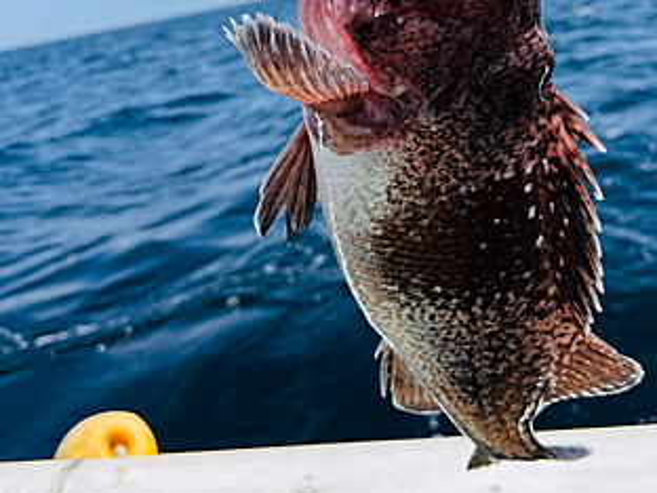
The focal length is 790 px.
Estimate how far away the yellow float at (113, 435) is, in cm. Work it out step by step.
Edges: (54, 454), (158, 448)
Real size ≈ 7.9 cm
Size in pixels = √((158 − 54)² + (454 − 448)²) = 104 px
Depth = focal length × real size / size in pixels = 790 × 7.9 / 104 = 60.0 cm
